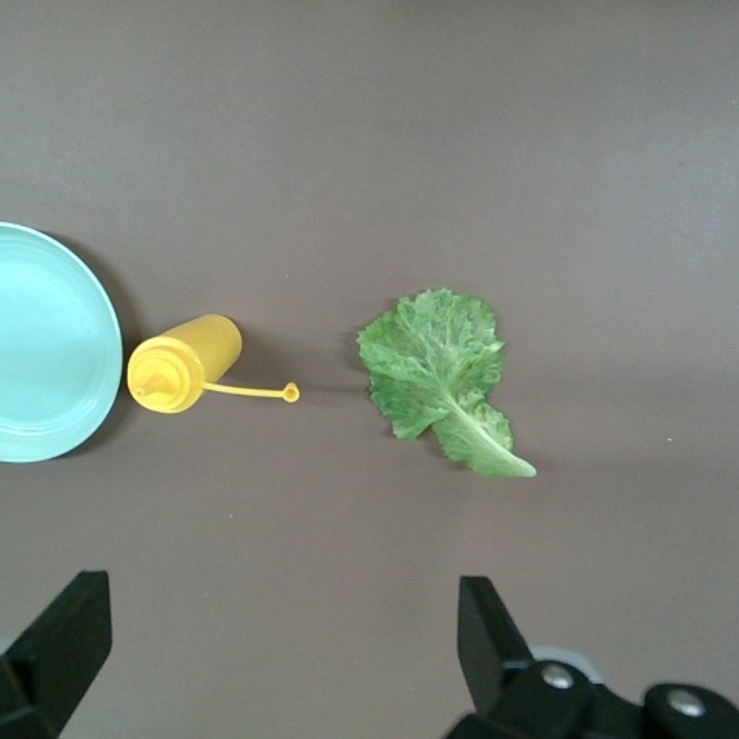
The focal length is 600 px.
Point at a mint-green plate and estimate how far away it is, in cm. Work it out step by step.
Pixel: (5, 347)
Endpoints: (4, 224), (4, 461)
Span in the image = 461 - 224 = 237 px
Physical span ≈ 19.8 cm
Depth = focal length · physical span / span in the image = 600 · 19.8 / 237 = 50.1 cm
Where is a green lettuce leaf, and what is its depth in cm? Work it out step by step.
Pixel: (428, 353)
Endpoints: (418, 296), (459, 460)
Span in the image = √((459 - 418)² + (460 - 296)²) = 169 px
Physical span ≈ 13.8 cm
Depth = focal length · physical span / span in the image = 600 · 13.8 / 169 = 49.0 cm
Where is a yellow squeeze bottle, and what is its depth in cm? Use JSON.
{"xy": [176, 365], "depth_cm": 35.1}
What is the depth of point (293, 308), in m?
0.490
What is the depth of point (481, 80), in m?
0.446
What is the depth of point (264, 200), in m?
0.473
